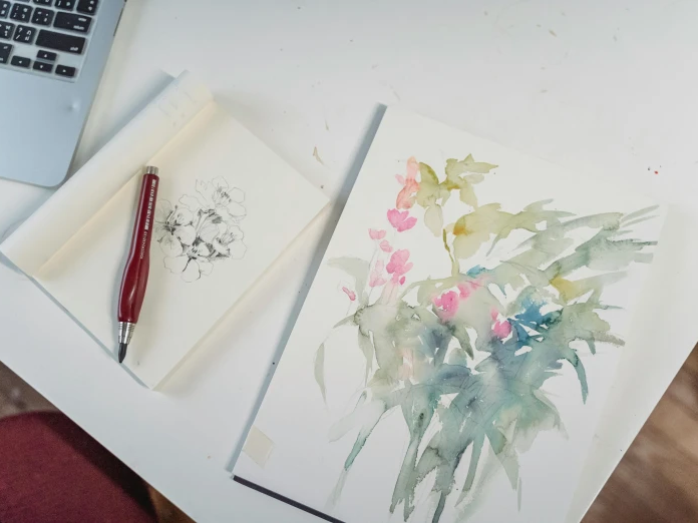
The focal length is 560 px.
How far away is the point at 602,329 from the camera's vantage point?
49 cm

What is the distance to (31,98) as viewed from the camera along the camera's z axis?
0.52m

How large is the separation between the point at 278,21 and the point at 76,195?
0.86ft

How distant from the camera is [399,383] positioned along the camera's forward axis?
473 mm

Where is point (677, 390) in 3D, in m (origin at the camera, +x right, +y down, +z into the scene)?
(0.53, 0.21, 0.90)

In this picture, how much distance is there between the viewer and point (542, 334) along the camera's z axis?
1.58 ft

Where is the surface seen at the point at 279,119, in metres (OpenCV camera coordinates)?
(-0.07, -0.14, 0.54)

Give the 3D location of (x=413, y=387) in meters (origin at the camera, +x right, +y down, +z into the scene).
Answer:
(0.05, 0.11, 0.47)

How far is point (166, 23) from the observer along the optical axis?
559 mm

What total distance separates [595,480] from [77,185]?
0.50 metres

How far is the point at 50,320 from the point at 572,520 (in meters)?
0.48

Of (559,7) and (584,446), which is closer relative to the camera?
(584,446)

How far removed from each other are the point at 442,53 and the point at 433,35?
2 cm

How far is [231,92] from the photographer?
54 cm

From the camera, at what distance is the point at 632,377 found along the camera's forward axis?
49cm

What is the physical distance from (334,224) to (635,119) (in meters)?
0.31

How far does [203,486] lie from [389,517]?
158mm

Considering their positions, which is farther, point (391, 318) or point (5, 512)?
point (5, 512)

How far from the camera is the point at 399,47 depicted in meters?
0.56

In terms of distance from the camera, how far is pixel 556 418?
471mm
